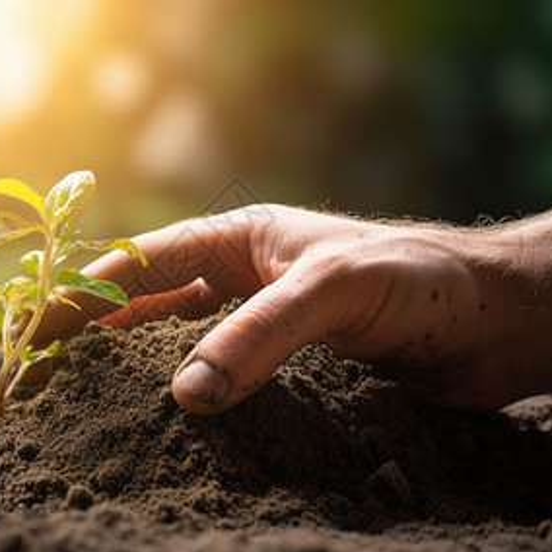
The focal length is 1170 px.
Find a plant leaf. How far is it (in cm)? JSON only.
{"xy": [107, 247], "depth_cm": 51.0}
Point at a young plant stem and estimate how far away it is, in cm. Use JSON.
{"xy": [28, 331], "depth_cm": 52.4}
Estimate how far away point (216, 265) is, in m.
0.62
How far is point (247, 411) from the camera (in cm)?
49.3
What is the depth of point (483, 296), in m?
0.56
